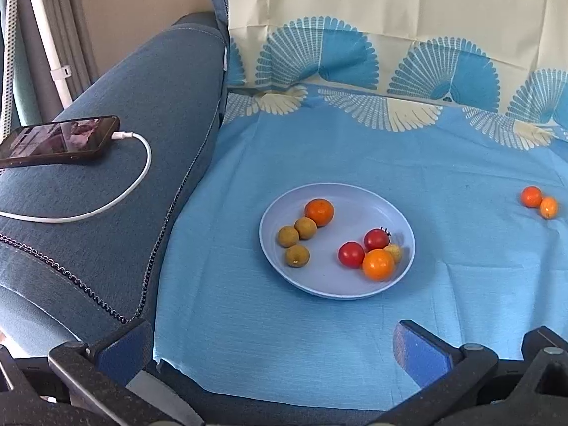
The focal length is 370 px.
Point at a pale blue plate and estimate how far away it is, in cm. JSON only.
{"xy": [361, 209], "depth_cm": 50.2}
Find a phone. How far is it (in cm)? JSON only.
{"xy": [80, 140], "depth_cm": 34.5}
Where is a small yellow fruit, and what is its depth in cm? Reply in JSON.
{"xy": [306, 227], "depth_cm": 46.1}
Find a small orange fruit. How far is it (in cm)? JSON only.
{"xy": [549, 205], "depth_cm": 48.3}
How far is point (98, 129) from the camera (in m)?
0.359
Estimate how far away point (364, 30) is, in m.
0.648
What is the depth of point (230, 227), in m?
0.478
